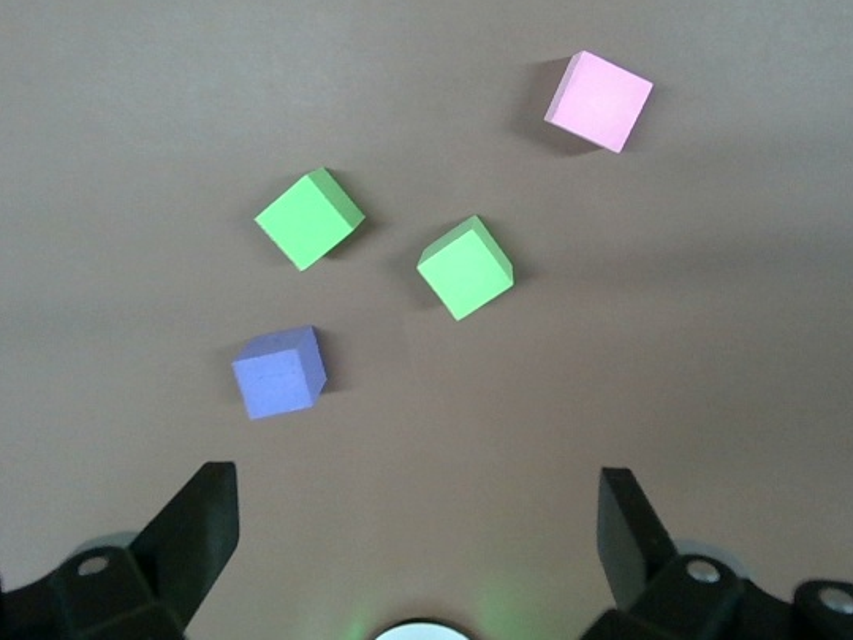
**Question:** In image coordinates where y increases downward, which object has the smaller y value: the green block @ (x=464, y=266) or the pale pink block @ (x=598, y=102)?
[A] the green block
[B] the pale pink block
**Answer:** [B] the pale pink block

**Question:** Is the gripper's right side, from the camera's view, the side facing the sky blue block @ (x=279, y=369)?
[A] no
[B] yes
**Answer:** [A] no

**Question:** When a scanner sweeps this picture from top to bottom, does it reach the pale pink block @ (x=598, y=102) later than the green block @ (x=464, y=266)?
[A] yes
[B] no
**Answer:** [B] no

**Question:** Suppose something hits the green block @ (x=464, y=266) on the side opposite the sky blue block @ (x=279, y=369). Does the green block @ (x=464, y=266) move right or left in the image?
[A] right
[B] left
**Answer:** [B] left

**Question:** Is the horizontal gap from the pale pink block @ (x=598, y=102) to the right edge bigger than half the image width?
[A] yes
[B] no
**Answer:** [B] no

